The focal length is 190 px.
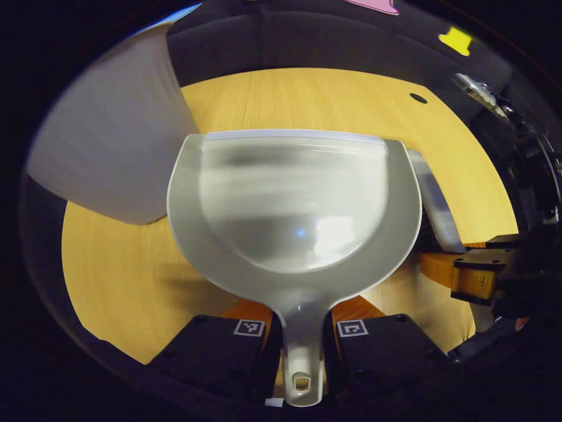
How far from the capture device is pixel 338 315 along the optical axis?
0.276 feet

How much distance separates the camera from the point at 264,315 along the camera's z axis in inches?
3.56

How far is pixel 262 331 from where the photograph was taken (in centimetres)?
6.8

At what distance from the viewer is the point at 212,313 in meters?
0.15

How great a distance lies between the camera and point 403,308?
0.14 metres

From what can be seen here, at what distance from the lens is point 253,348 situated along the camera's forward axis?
56 mm

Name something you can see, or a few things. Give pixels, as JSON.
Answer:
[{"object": "pale ribbed garbage bin", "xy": [113, 135]}, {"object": "glossy grey plastic dustpan", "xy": [295, 205]}, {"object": "wood-grain bench", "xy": [301, 99]}]

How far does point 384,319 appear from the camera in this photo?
6.6cm
